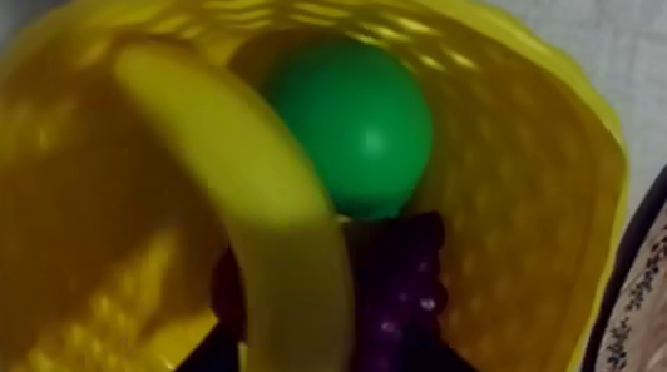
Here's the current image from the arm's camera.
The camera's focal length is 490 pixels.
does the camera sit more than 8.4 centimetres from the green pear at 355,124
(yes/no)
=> yes
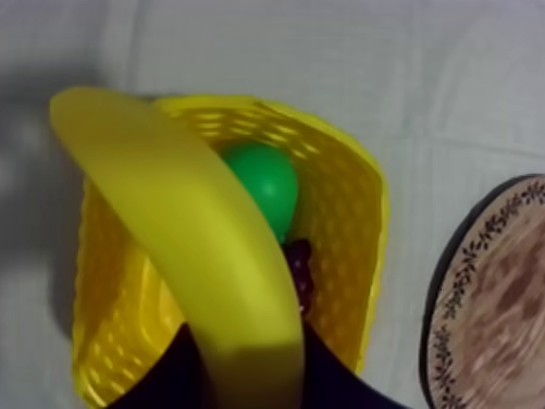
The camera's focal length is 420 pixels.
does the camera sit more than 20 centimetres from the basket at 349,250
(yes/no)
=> yes
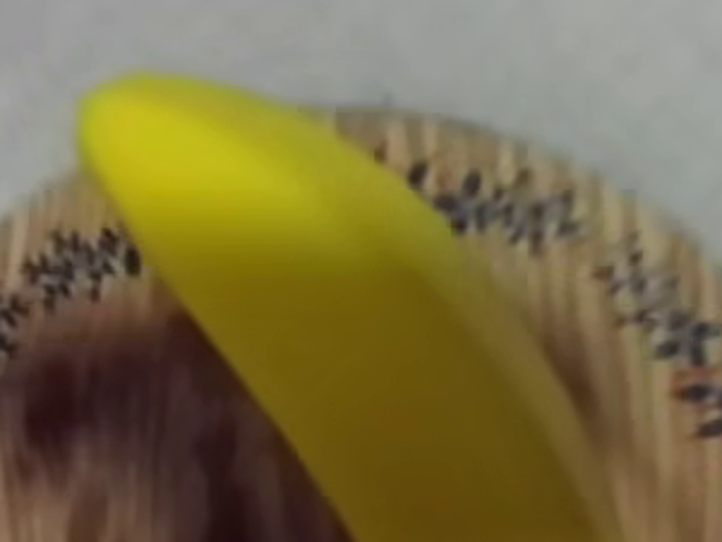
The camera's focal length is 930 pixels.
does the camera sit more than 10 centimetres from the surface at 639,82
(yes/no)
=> yes
